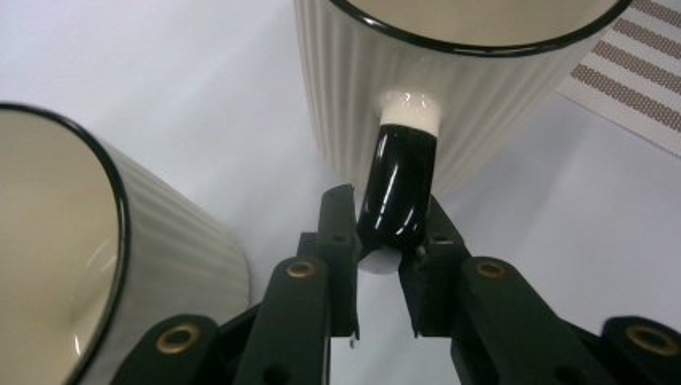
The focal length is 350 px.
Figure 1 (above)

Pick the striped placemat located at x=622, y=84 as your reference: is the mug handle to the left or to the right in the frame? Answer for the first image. Left.
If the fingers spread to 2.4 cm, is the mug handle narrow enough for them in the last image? Yes.
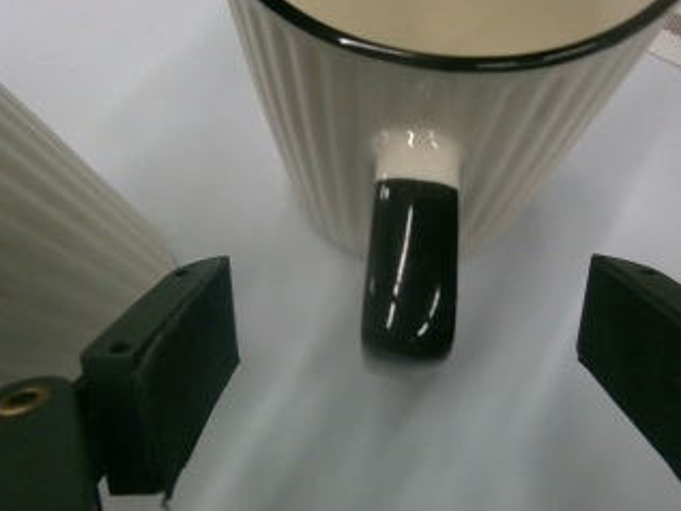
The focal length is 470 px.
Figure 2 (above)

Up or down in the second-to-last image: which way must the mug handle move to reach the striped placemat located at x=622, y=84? Up.
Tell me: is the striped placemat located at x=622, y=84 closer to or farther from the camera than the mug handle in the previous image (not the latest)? Farther.
